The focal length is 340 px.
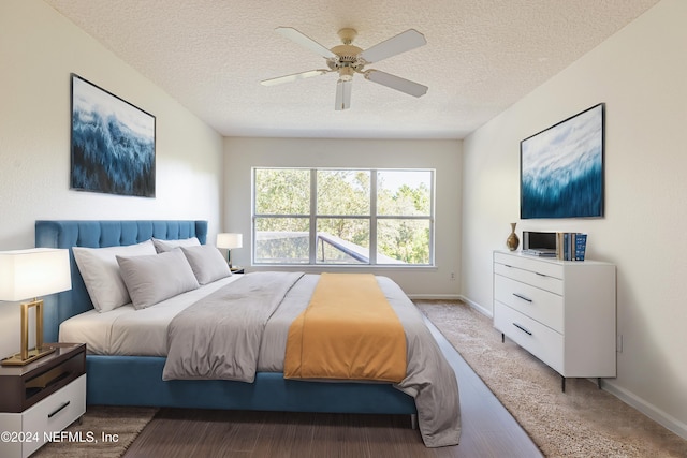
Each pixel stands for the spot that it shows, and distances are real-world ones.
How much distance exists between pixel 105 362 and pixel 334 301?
4.64ft

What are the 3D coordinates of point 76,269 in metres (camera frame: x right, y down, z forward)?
(-1.77, 0.27, 2.27)

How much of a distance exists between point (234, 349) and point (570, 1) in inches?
111

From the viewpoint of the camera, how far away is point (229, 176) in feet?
17.4

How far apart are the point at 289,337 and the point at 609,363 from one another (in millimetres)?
2192

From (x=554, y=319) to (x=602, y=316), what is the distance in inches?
11.3

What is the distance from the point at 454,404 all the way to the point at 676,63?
2.31 metres

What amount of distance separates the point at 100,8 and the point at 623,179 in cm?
359

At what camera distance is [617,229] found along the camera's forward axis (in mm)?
2387

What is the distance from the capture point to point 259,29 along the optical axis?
2352 mm

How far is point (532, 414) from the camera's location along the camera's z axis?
2.14 m

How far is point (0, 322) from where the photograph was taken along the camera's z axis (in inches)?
72.4

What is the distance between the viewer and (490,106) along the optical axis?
3840 mm

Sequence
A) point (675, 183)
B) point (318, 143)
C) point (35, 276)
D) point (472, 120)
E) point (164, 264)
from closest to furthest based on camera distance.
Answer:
point (35, 276) < point (675, 183) < point (164, 264) < point (472, 120) < point (318, 143)

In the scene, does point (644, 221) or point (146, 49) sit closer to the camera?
point (644, 221)

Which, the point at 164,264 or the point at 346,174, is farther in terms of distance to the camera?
the point at 346,174

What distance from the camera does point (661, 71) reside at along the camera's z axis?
204 cm

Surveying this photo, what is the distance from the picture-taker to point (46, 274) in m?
1.72

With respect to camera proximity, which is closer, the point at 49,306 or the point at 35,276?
the point at 35,276

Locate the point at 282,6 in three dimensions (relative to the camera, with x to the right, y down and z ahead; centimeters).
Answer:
(-37, -137, 211)

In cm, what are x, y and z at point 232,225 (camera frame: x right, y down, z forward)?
(-172, -5, 531)

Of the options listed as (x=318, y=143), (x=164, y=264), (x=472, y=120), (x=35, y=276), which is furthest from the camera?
(x=318, y=143)

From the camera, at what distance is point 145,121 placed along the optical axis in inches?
123
